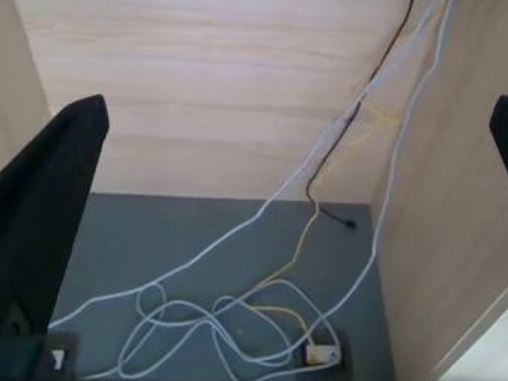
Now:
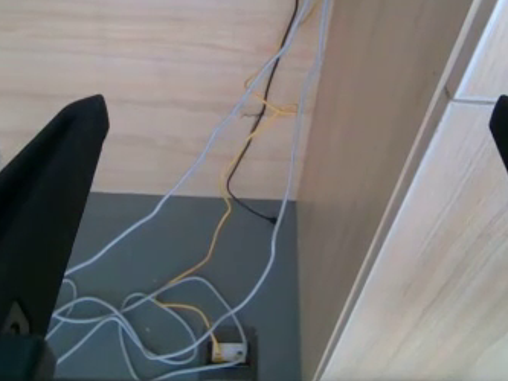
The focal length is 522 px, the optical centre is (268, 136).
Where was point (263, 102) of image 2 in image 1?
[355, 108]
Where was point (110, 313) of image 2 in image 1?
[203, 316]
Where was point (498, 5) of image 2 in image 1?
out of view
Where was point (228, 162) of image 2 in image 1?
[309, 166]
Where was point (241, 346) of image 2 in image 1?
[335, 348]
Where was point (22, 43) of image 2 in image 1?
[126, 50]
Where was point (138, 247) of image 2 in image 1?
[220, 251]
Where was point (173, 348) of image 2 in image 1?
[269, 350]
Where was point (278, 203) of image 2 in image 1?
[352, 206]
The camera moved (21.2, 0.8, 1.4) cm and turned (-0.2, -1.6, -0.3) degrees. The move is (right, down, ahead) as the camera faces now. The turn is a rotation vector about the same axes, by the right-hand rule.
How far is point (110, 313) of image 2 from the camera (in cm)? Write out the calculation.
Match in image 1: (203, 316)
Lens distortion: small
Without the rotation = (203, 316) rotated by (0.2, 1.6, 0.3) degrees = (217, 313)
Shift in x = 217 − 110 = 107 px
Pixels from centre = 217 − 268 = -51 px
Depth = (focal length × move right − pixels from centre × move ahead) ÷ shift = (522 × 21.2 − (-51) × 1.4) ÷ 107 = (11066.4 − (-71.4)) ÷ 107 = 11137.8 ÷ 107 = 104.1 cm
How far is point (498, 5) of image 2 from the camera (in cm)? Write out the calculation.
Match in image 1: out of view, so can't triangulate
Depth by eye ≈ 29.5 cm
